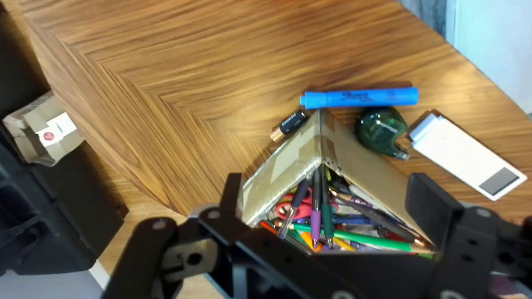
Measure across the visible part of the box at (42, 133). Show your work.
True size ~ 24.1 cm
Endpoints: (25, 106), (59, 159)
Size in the image = sqrt((59 - 25)**2 + (159 - 106)**2) = 63 px
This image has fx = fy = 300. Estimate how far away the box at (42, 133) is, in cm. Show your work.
Distance = focal length * true size / size in the image = 300 * 24.1 / 63 = 114.8 cm
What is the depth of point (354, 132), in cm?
35.4
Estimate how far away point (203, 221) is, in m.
0.111
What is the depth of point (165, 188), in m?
0.447
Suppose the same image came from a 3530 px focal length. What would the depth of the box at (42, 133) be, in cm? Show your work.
Distance = focal length * true size / size in the image = 3530 * 24.1 / 63 = 1350.4 cm
